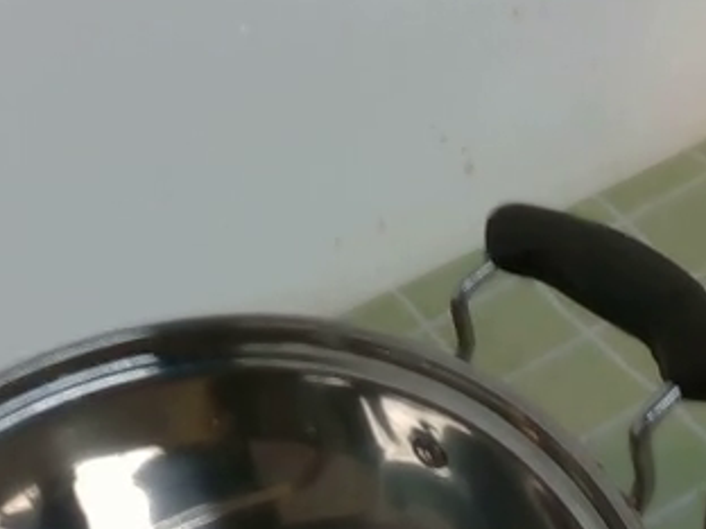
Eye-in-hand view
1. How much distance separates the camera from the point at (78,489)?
40.7 cm from the camera.
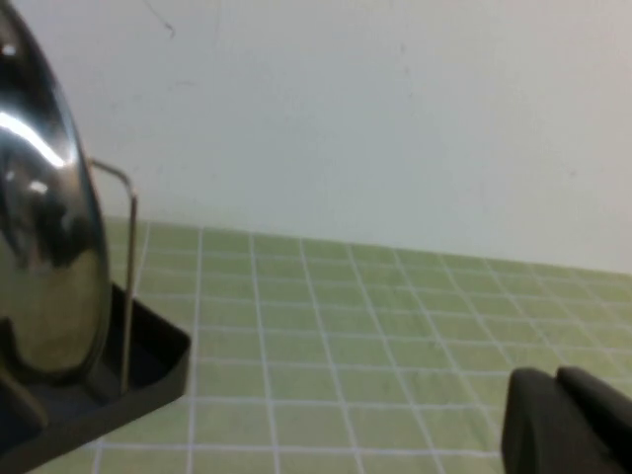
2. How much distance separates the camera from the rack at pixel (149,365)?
42.8 cm from the camera.
